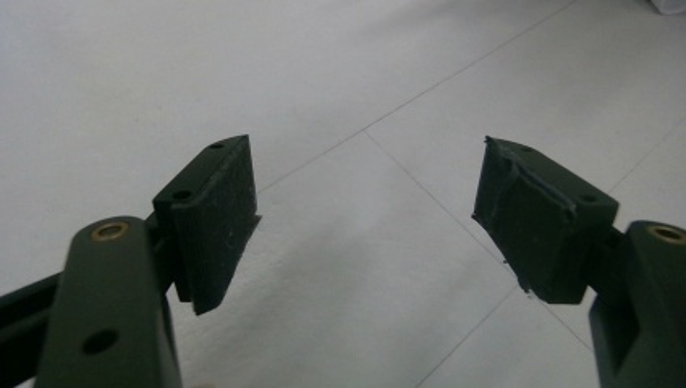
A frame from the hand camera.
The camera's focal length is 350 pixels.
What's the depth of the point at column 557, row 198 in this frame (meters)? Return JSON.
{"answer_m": 0.076}
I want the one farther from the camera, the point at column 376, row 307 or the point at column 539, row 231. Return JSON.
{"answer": "point at column 376, row 307"}
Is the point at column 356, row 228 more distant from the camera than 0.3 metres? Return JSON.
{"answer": false}
